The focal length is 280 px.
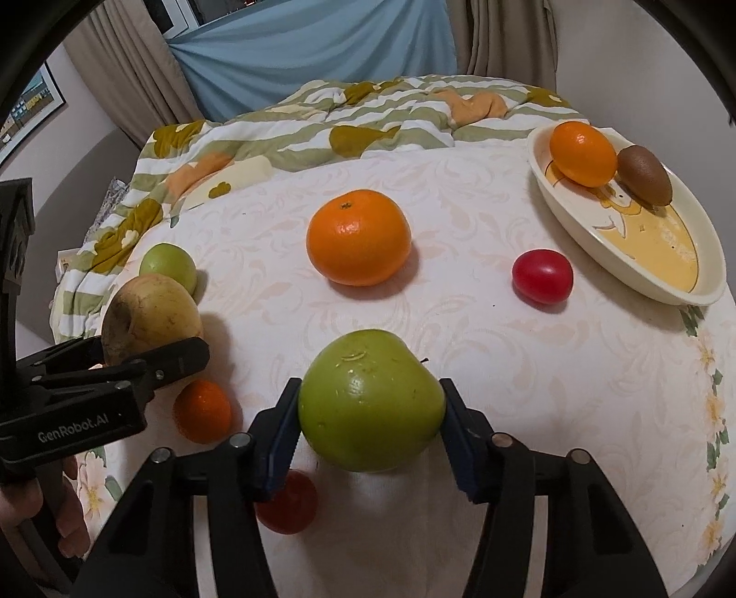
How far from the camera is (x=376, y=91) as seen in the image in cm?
77.2

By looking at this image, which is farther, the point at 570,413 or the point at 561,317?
the point at 561,317

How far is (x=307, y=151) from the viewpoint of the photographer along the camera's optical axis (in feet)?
1.901

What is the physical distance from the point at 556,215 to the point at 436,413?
0.150 meters

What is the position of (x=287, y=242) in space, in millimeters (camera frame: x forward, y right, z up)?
(201, -61, 54)

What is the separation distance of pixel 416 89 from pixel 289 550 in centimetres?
108.3

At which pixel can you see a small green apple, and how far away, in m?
(368, 396), 0.084 m

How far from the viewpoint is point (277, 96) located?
1.067 metres

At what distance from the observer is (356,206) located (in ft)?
0.450

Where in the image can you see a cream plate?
(644, 285)

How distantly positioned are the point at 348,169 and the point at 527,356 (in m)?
0.211

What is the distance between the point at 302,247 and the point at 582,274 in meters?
0.191

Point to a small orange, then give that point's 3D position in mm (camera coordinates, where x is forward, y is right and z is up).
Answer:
[203,412], at (121, -85, -50)

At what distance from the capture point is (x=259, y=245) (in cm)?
20.8

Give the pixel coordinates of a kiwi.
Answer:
[644, 175]

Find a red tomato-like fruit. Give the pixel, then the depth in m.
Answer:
(543,276), 0.122 m

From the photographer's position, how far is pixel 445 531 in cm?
9.5

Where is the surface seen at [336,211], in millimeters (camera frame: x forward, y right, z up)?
(139, -17, 53)

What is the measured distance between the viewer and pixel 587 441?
0.317ft

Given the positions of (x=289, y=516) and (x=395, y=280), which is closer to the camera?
(x=289, y=516)

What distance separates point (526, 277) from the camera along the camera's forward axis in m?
0.128

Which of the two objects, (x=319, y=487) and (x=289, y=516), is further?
(x=319, y=487)
